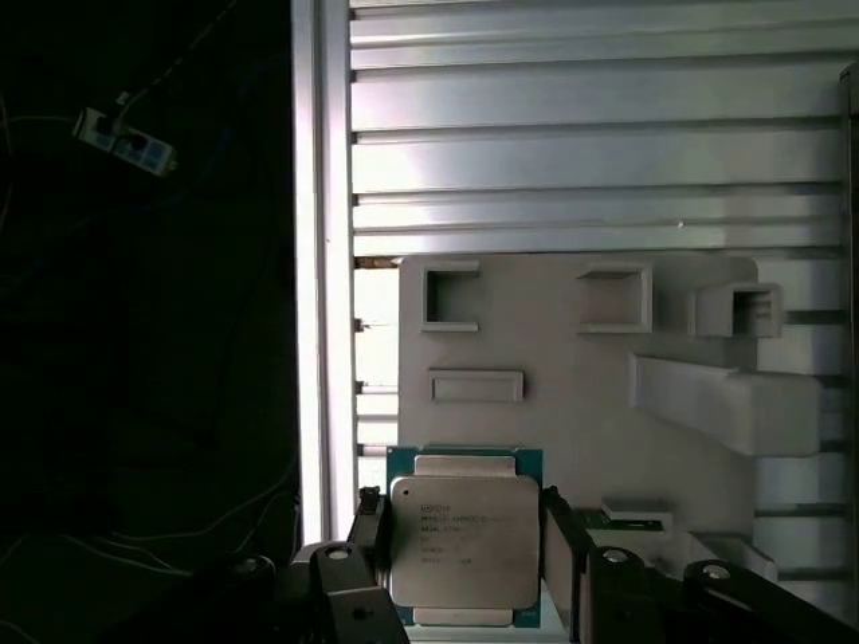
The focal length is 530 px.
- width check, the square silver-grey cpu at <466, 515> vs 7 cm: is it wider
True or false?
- False.
